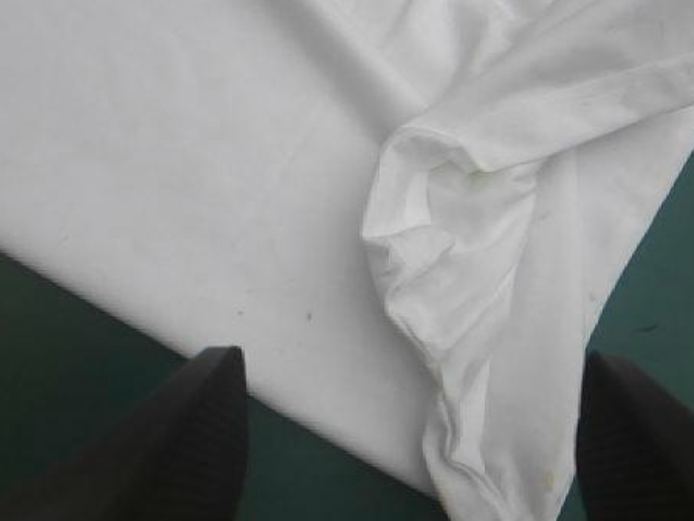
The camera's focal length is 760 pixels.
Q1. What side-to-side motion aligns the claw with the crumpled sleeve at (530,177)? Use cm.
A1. 4.7 centimetres to the right

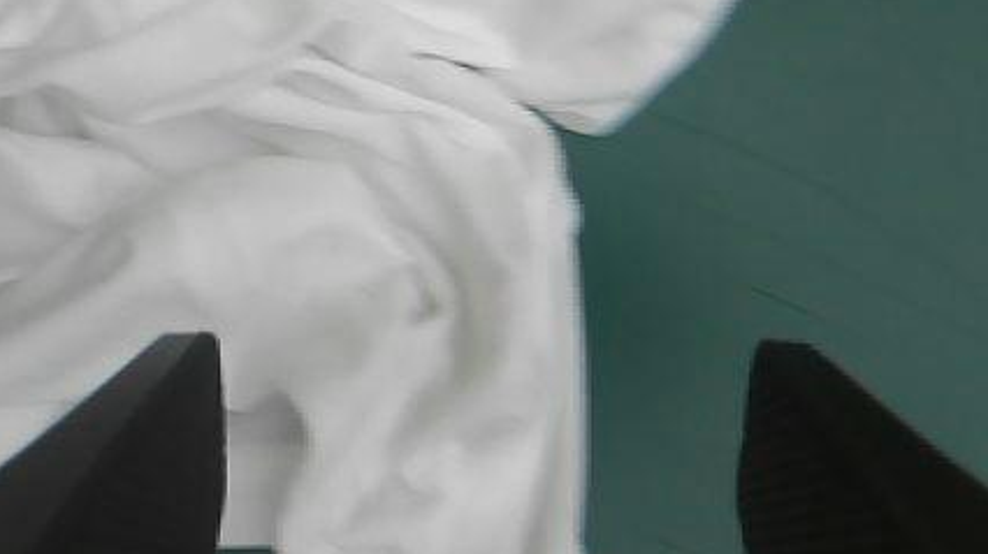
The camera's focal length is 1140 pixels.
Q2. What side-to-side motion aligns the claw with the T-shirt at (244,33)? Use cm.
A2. 4.9 centimetres to the left

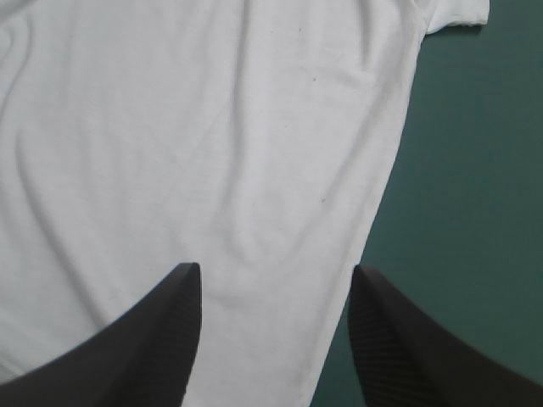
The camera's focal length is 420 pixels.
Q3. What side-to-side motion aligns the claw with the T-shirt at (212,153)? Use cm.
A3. 4.8 centimetres to the left

